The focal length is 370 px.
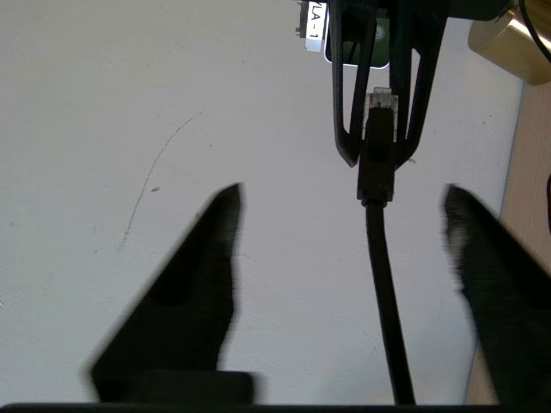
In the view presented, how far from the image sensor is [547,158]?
0.371 metres

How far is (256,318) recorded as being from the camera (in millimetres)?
351

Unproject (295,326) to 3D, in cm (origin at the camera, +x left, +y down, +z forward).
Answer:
(-1.9, 11.4, 35.3)

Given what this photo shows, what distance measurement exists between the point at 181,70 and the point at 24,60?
151mm

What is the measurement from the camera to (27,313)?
1.077 feet

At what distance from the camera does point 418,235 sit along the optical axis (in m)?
0.398

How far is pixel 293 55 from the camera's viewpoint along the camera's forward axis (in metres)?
0.444

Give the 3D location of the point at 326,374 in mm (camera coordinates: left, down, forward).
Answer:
(-48, 158, 344)

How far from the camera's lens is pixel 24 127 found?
0.382m

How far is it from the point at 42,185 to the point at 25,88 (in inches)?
4.22

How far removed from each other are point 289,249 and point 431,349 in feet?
0.585

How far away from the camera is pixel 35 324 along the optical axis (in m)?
0.326

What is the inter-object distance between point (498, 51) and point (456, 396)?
40.9cm

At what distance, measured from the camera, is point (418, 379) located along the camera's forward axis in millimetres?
355

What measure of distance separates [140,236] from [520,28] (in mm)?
465

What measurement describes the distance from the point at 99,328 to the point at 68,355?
3.0cm

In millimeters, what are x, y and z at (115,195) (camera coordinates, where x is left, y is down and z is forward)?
(149, -10, 366)

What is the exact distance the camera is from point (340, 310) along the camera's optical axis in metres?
0.363
